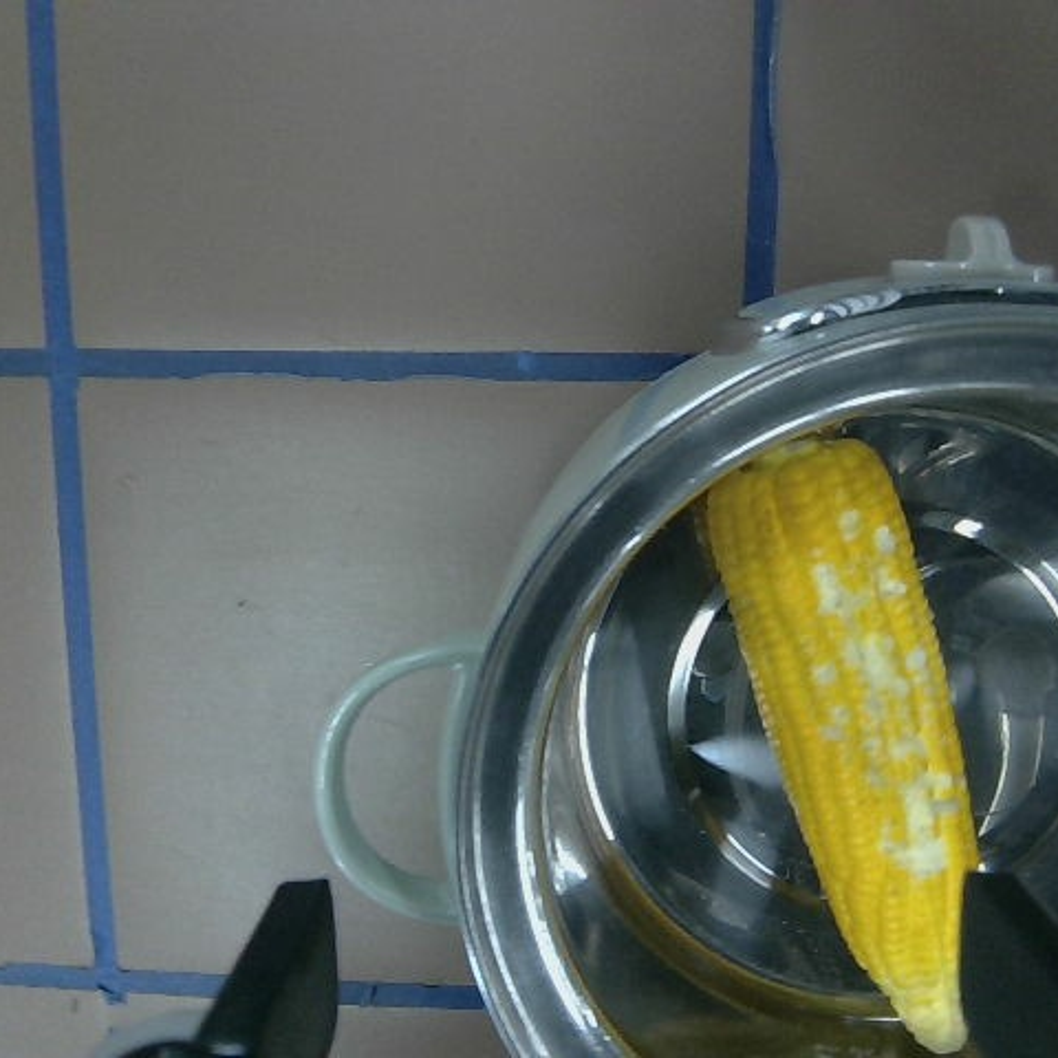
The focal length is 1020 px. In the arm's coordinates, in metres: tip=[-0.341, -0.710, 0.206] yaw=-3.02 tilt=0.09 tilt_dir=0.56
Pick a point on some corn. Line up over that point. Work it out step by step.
Corn: pixel (810, 541)
Going straight down, the gripper lands at: (640, 645)
Error right in the image ≈ 0.043 m
Error up in the image ≈ 0.040 m
Image right, in the arm's axes = (cos(yaw), sin(yaw)) = (cos(-3.02), sin(-3.02)) = (-0.993, -0.121)
Image up, in the arm's axes = (-sin(yaw), cos(yaw)) = (0.121, -0.993)
Move = error right * image right + error up * image up = 0.043 * (-0.993, -0.121) + 0.040 * (0.121, -0.993) = (-0.038, -0.045) m
Target = tip + move = (-0.341, -0.710) + (-0.038, -0.045) = (-0.379, -0.755) m
Distance to move = sqrt((-0.038)^2 + (-0.045)^2) = 0.059 m
Already lined up (within 0.02 m)? 0.059 >= 0.02, so no
